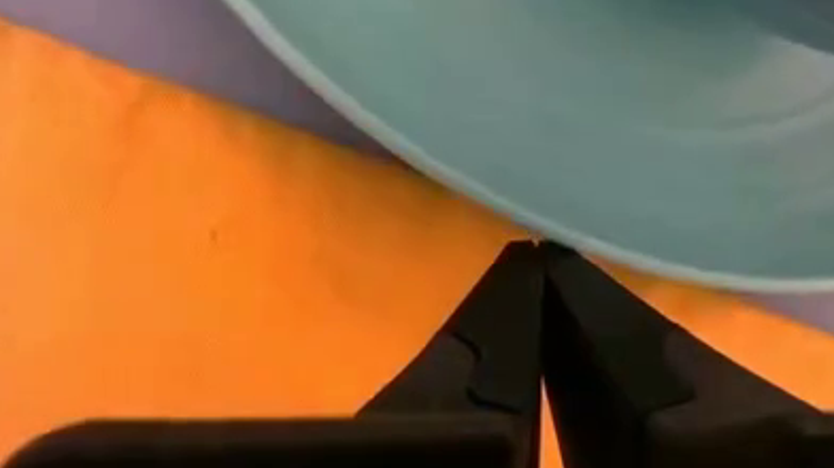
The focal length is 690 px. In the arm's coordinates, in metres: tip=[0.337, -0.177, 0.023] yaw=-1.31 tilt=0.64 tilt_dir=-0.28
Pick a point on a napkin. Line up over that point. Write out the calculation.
Napkin: pixel (98, 243)
Spot straight below the gripper: (480, 265)
Gap right in the picture: about -0.064 m
Gap up in the picture: about 0.002 m
Picture right, in the arm's axes = (cos(yaw), sin(yaw)) = (cos(-1.31), sin(-1.31)) = (0.258, -0.966)
Picture up, in the arm's axes = (-sin(yaw), cos(yaw)) = (0.966, 0.258)
Move = gap right * picture right + gap up * picture up = -0.064 * (0.258, -0.966) + 0.002 * (0.966, 0.258) = (-0.015, 0.062) m
New position = tip + move = (0.337, -0.177) + (-0.015, 0.062) = (0.322, -0.115) m
Distance to move = sqrt((-0.015)^2 + 0.062^2) = 0.064 m
Lined up to begin with (within 0.02 m)? 0.064 >= 0.02, so no
